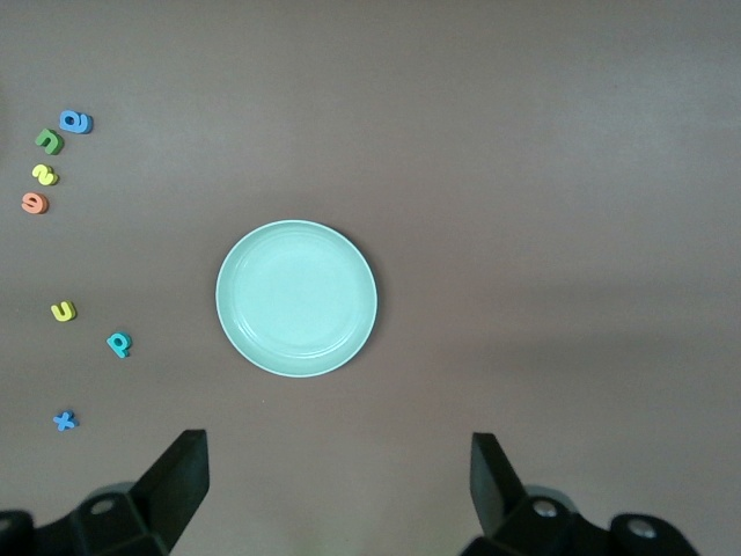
Q: How long is a straight line from the fingertips to the green plate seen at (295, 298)?
[A] 57.9 in [B] 16.3 in [C] 30.7 in
A: [B] 16.3 in
